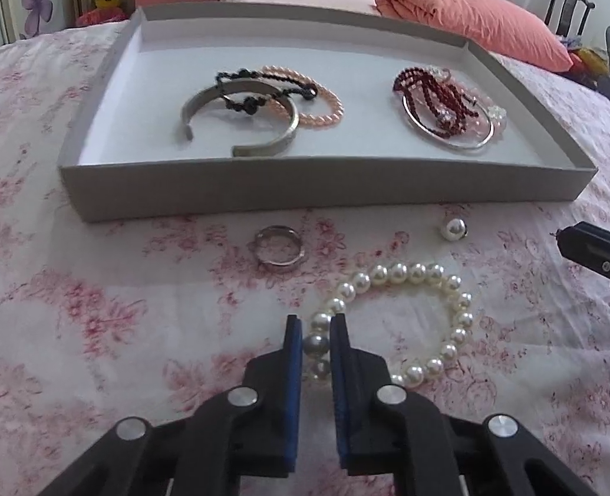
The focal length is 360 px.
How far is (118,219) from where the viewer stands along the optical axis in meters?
0.15

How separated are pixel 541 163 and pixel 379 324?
0.21 metres

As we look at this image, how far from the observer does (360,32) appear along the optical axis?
28.9 centimetres

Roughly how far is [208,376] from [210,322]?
0.070ft

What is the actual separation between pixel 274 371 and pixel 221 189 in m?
0.09

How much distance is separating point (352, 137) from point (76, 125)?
0.15 metres

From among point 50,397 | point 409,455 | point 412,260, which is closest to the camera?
point 409,455

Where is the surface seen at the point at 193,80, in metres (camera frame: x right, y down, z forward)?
(-0.078, -0.116, 0.225)

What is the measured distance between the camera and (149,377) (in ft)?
0.38

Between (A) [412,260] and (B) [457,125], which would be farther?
(B) [457,125]

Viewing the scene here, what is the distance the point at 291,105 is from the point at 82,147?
11.8 centimetres

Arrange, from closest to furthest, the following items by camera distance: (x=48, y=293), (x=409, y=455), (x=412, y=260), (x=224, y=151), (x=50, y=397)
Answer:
(x=409, y=455) → (x=50, y=397) → (x=48, y=293) → (x=412, y=260) → (x=224, y=151)

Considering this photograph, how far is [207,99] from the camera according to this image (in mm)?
204

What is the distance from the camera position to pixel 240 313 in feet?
0.45

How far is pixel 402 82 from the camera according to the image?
244 millimetres

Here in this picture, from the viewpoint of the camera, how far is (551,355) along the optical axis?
0.14 metres

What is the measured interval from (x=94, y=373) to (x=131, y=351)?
17 mm

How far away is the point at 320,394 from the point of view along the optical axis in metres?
0.12

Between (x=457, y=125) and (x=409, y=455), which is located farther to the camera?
(x=457, y=125)

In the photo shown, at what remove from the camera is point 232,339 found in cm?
13.1

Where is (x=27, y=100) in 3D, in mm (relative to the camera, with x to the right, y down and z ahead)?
(-209, -108, 195)

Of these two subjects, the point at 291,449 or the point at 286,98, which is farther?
the point at 286,98

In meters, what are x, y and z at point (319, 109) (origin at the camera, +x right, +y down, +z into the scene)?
(0.009, -0.089, 0.222)
